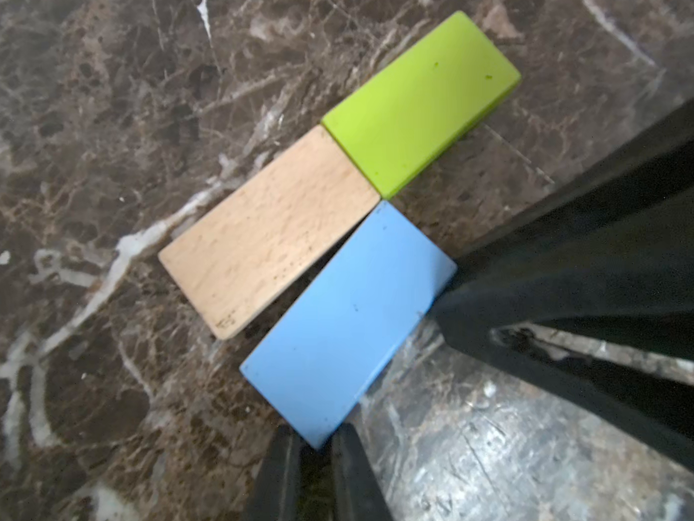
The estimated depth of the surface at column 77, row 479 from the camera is 9 cm.
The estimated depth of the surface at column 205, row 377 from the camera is 10 cm.
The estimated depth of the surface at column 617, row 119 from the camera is 13 cm.
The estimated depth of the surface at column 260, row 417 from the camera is 10 cm.
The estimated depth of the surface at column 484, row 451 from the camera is 11 cm.
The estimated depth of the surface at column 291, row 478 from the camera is 7 cm.
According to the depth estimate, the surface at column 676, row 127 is 7 cm from the camera.
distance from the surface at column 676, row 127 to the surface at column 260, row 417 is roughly 12 cm
